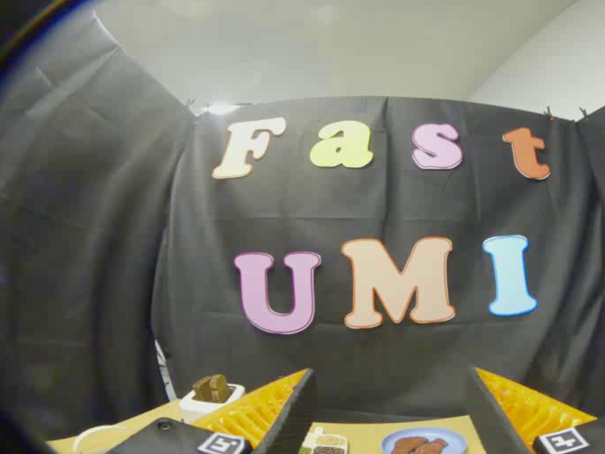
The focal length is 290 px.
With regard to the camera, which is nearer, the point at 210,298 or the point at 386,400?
the point at 386,400

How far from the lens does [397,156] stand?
1041mm

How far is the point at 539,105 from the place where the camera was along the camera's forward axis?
4.468 feet

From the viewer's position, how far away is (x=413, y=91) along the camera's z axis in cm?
268.2

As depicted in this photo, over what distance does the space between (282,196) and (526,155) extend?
1.02 metres

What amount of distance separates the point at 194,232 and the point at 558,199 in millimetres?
1448

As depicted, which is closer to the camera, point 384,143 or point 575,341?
point 575,341

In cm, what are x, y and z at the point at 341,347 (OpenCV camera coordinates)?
(10.4, 43.1, 83.5)

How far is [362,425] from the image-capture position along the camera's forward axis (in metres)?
0.62

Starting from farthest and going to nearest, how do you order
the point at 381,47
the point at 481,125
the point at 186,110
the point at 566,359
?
1. the point at 381,47
2. the point at 186,110
3. the point at 481,125
4. the point at 566,359

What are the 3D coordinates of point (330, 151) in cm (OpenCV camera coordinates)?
(9.7, -34.1, 111.5)

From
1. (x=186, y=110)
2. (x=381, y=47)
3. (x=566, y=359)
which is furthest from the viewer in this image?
(x=381, y=47)

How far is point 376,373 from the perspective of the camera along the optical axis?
0.78m

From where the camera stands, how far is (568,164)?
0.85 m

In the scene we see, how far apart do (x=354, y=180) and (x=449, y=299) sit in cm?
58.0

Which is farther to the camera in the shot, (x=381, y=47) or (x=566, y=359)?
(x=381, y=47)

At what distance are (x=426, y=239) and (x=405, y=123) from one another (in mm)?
591

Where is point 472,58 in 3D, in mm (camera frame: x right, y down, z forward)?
(1441, -2017, 2062)

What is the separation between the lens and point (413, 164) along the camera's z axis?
39.84 inches

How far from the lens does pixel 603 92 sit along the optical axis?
733 millimetres

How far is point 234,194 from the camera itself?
1.13 meters

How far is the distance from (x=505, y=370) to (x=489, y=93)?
2838 millimetres

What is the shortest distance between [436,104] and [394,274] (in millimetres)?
916
